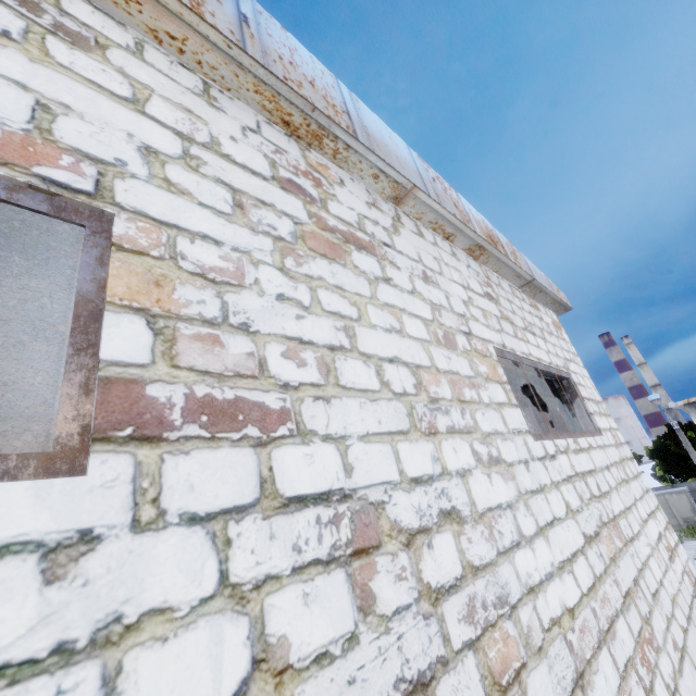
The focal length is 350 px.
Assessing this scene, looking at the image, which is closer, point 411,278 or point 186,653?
point 186,653

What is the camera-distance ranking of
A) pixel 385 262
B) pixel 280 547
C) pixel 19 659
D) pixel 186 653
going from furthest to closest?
pixel 385 262, pixel 280 547, pixel 186 653, pixel 19 659

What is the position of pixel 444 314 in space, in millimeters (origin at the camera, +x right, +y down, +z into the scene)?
(916, -316, 3311)

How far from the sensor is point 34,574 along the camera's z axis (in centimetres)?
85

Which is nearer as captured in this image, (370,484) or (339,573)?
(339,573)

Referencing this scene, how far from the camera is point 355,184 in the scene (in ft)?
10.8

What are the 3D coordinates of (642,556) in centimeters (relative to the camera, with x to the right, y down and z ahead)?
(335, 237, 397)

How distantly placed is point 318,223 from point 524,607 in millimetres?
2803

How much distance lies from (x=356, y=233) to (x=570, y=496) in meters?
3.19

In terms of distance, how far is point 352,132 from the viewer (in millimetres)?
3018

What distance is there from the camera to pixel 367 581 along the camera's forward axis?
1457 mm

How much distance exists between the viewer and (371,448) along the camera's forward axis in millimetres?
1833

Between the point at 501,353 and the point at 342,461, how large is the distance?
2.97 meters

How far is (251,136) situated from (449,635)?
317 centimetres

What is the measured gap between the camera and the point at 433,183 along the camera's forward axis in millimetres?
4125

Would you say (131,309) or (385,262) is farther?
(385,262)

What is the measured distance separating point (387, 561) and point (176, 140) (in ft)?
7.89

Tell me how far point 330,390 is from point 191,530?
89 cm

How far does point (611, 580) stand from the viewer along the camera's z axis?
311 cm

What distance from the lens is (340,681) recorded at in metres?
1.21

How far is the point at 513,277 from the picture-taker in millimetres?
5695

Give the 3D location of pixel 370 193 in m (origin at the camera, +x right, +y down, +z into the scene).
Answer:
(0.22, -1.54, 3.46)

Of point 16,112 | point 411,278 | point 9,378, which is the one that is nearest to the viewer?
point 16,112
